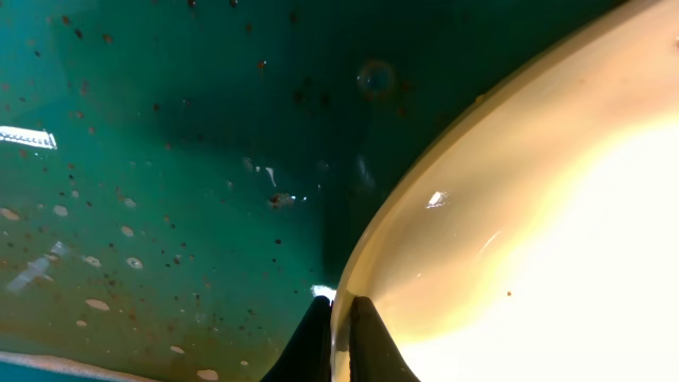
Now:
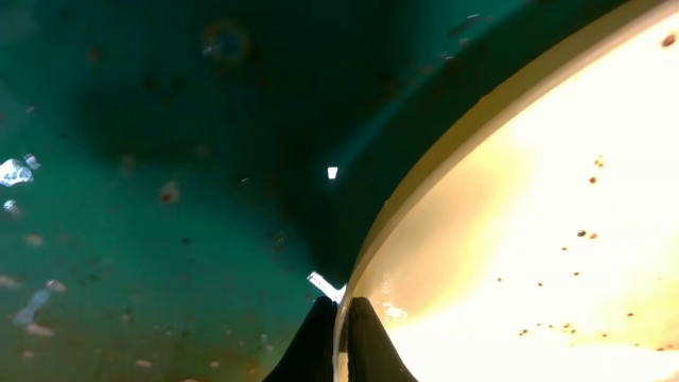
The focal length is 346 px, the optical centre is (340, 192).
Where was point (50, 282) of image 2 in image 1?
[133, 261]
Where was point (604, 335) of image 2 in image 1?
out of view
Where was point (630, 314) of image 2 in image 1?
out of view
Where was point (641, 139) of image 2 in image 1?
out of view
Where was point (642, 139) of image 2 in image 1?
out of view
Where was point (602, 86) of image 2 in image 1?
out of view
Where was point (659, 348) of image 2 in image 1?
out of view
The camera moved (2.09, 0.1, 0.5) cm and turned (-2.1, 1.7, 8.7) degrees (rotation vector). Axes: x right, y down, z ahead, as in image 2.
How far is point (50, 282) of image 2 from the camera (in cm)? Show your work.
Same point in image 1: (133, 261)
Lens distortion: small
Corrected for the turn = (133, 261) rotated by (2.1, -1.7, -8.7) degrees = (133, 281)
Shift in x = 133 − 50 = 83 px
Pixels from centre = 133 − 340 = -207 px
Depth = (focal length × move right − pixels from centre × move ahead) / shift = (346 × 2.09 − (-207) × 0.5) / 83 = (723.14 − (-103.5)) / 83 = 826.64 / 83 = 10.0 cm
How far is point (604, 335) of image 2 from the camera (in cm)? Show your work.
Same point in image 1: out of view, so can't triangulate
Depth by eye ≈ 12.9 cm
